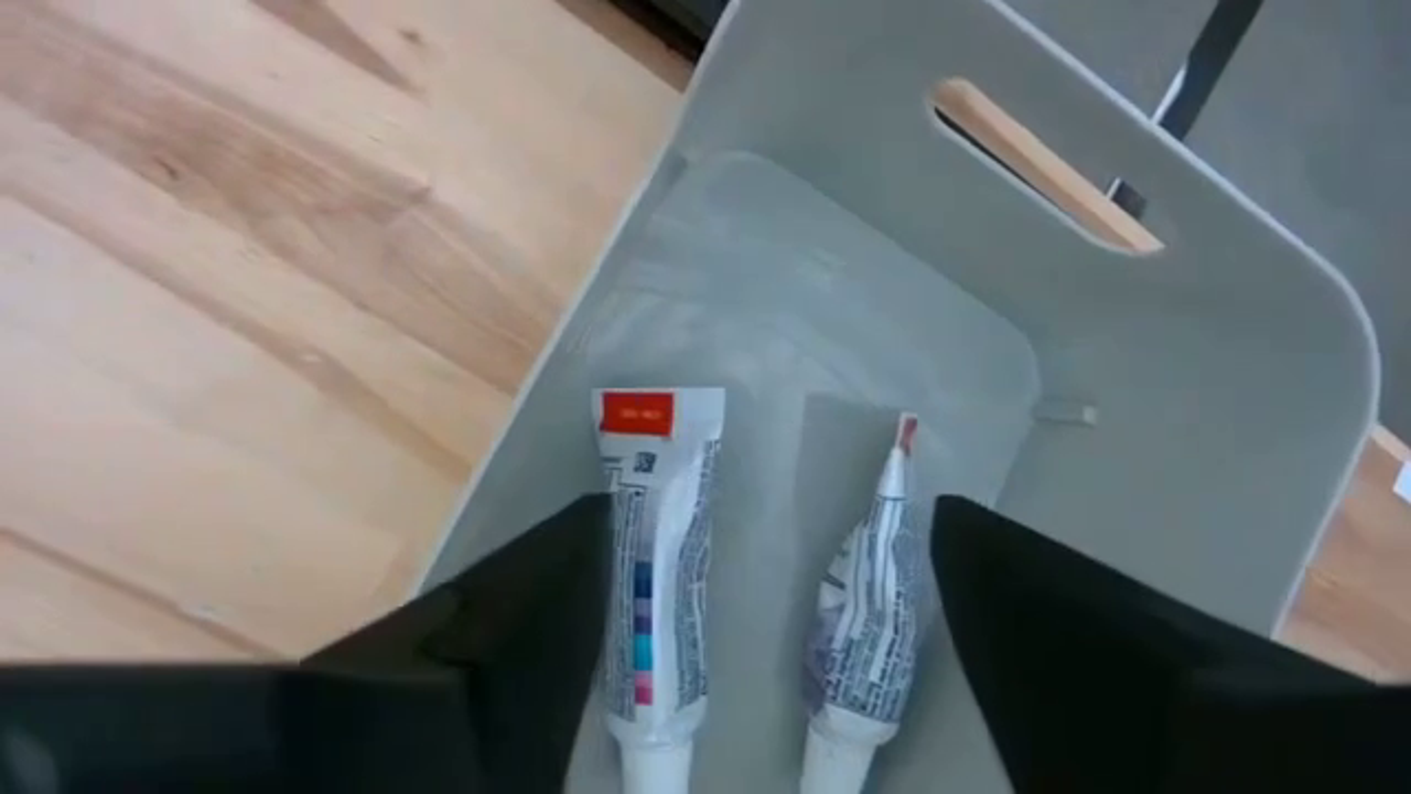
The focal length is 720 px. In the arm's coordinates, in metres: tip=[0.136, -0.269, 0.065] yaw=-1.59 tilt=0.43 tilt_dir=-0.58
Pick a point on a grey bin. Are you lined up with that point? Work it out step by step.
Grey bin: pixel (1235, 287)
Where the gripper would land: (698, 483)
Gap right in the image: about 0.097 m
Gap up in the image: about 0.041 m
Image right, in the arm's axes = (cos(yaw), sin(yaw)) = (cos(-1.59), sin(-1.59)) = (-0.019, -1.000)
Image up, in the arm's axes = (-sin(yaw), cos(yaw)) = (1.000, -0.019)
Move = gap right * image right + gap up * image up = 0.097 * (-0.019, -1.000) + 0.041 * (1.000, -0.019) = (0.039, -0.098) m
Target = tip + move = (0.136, -0.269) + (0.039, -0.098) = (0.175, -0.367) m
Length of the move = sqrt(0.039^2 + (-0.098)^2) = 0.105 m
Lined up (within 0.02 m)? 0.105 >= 0.02, so no
